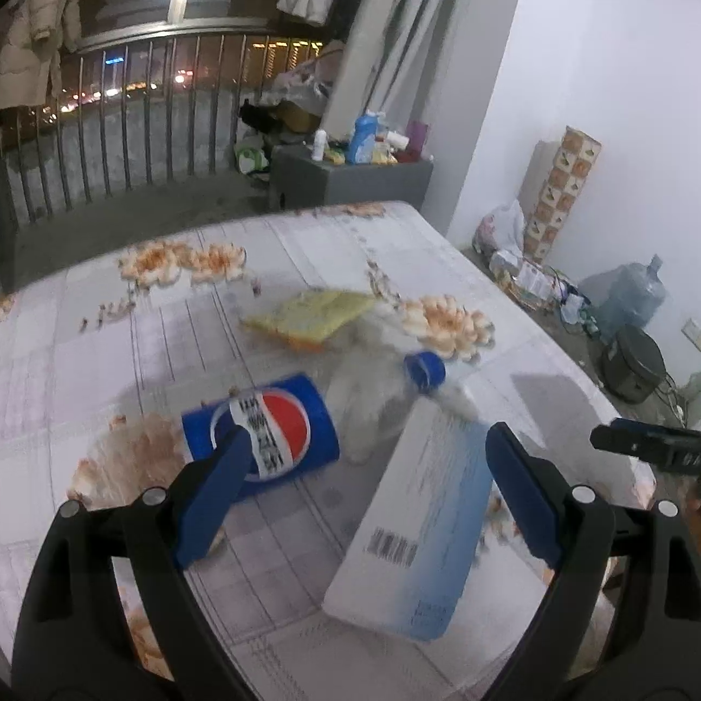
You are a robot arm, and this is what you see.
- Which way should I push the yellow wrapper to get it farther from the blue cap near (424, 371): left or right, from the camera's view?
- Left
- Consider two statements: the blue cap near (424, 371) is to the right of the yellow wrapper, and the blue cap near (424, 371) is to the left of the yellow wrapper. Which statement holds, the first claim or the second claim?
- The first claim
